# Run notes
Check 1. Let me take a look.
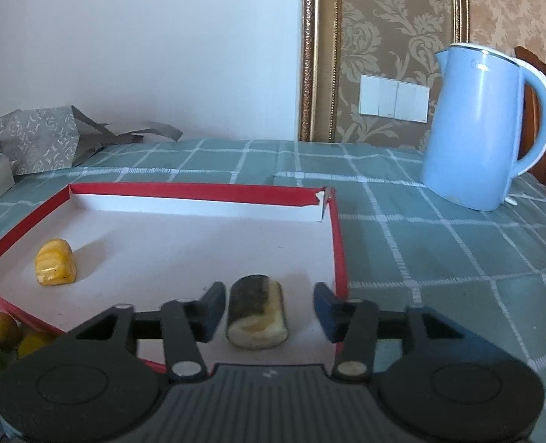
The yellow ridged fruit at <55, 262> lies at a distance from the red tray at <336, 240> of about 23 centimeters.
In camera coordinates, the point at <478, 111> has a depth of 29 centimeters.
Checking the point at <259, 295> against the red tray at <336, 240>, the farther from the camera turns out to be the red tray at <336, 240>.
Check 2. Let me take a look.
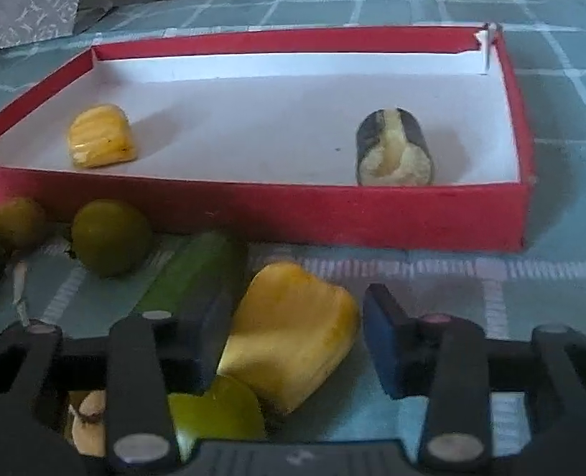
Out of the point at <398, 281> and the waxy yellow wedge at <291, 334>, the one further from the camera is the point at <398, 281>.
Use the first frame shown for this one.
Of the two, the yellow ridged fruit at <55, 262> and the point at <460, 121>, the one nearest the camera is the yellow ridged fruit at <55, 262>.
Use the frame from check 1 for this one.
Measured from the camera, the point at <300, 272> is 22 centimeters away.
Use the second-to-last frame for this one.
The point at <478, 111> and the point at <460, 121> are 3 centimeters apart.
